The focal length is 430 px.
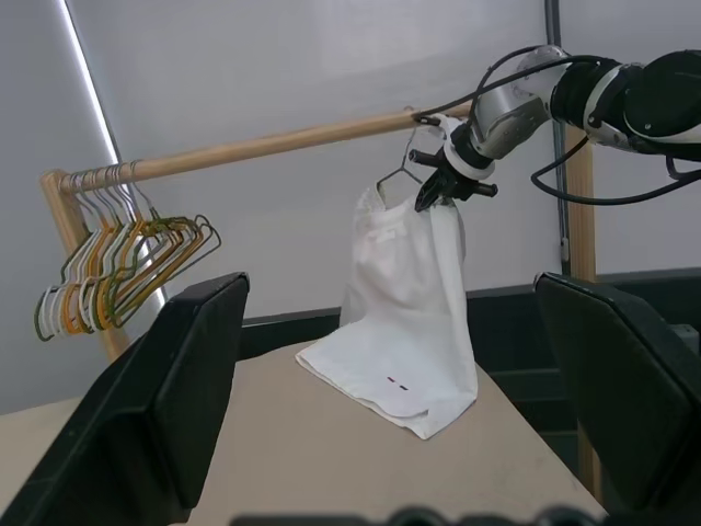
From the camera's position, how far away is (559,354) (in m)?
0.092

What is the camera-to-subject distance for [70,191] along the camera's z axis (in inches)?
23.88

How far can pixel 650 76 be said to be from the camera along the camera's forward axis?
31.7 centimetres

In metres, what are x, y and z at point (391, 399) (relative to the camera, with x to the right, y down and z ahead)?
(0.049, 0.155, 0.495)

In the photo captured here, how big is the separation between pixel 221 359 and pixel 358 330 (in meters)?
0.585

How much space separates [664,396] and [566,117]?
0.396 m

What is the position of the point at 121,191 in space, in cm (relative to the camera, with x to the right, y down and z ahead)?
(-33.0, -10.7, 62.1)

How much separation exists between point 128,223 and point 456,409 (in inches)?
20.58

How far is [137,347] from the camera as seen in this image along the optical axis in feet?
0.224

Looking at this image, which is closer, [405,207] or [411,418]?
[411,418]

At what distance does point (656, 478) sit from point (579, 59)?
413mm

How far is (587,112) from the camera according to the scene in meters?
0.366

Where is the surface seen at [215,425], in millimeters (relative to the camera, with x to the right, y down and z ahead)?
(-25, 30, 80)

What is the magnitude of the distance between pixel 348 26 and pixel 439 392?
87.6cm

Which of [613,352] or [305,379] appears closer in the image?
[613,352]

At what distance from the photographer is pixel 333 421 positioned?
1.575 ft

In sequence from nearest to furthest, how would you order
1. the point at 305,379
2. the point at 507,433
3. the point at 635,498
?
the point at 635,498 < the point at 507,433 < the point at 305,379

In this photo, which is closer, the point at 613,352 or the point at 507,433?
the point at 613,352

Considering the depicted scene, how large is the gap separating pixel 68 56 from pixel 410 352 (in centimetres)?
108.1

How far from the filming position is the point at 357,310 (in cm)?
69.8

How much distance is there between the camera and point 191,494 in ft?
0.232

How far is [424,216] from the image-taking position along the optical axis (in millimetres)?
582

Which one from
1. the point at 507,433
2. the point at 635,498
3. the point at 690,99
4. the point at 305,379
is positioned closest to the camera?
the point at 635,498
